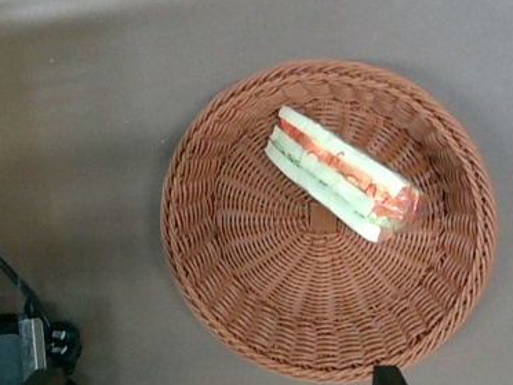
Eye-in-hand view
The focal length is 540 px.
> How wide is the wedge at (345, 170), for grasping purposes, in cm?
about 4.9 cm
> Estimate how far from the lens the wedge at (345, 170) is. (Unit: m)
about 0.406 m
